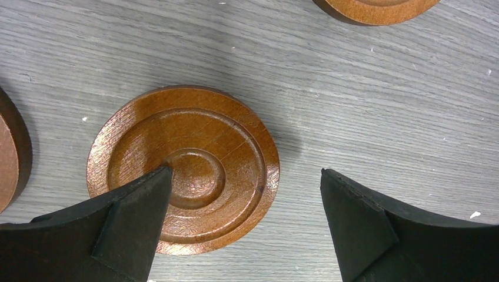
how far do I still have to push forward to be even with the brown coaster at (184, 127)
1.3 cm.

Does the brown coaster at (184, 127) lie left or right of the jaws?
Left.

